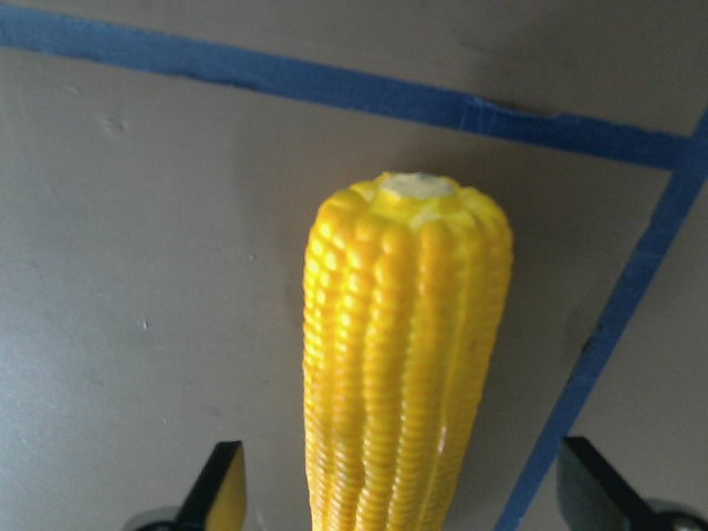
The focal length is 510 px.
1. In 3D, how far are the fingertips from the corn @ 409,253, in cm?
about 8.0 cm
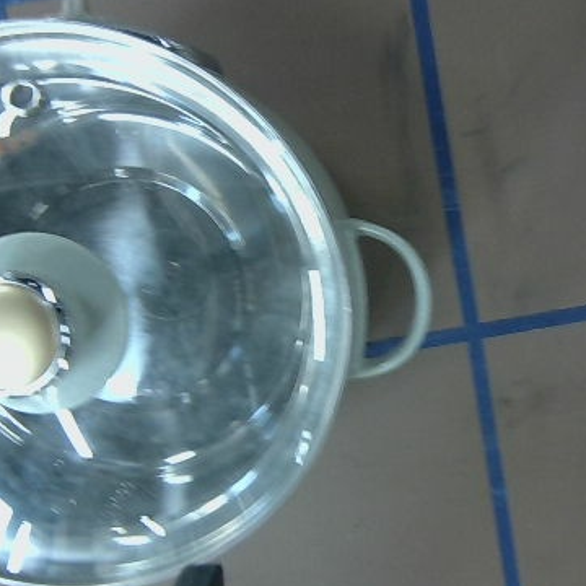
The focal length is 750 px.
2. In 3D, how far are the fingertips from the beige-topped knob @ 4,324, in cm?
about 19.2 cm
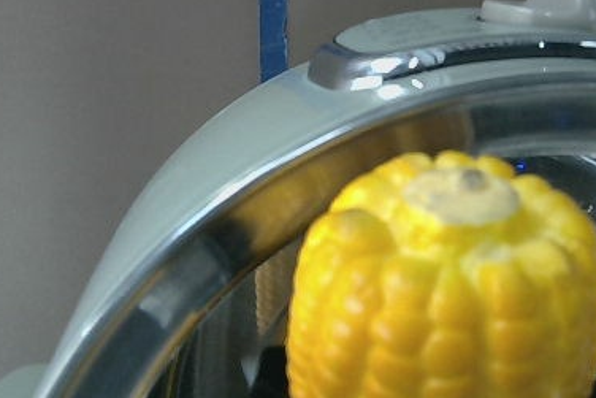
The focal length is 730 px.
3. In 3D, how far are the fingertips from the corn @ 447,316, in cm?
about 5.7 cm
